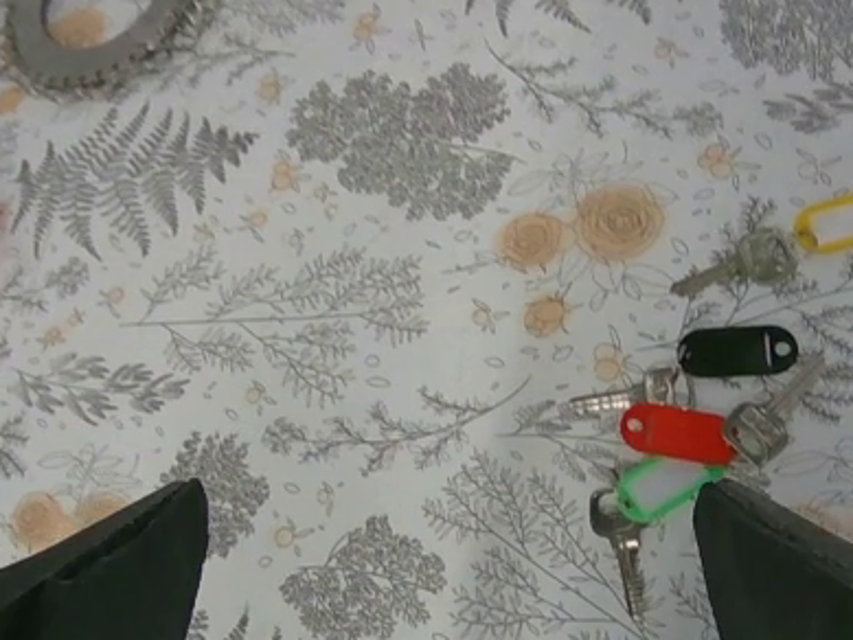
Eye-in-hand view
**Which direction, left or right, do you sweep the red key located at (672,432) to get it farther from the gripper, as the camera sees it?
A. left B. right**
B. right

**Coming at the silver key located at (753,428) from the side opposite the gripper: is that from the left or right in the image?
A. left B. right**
B. right

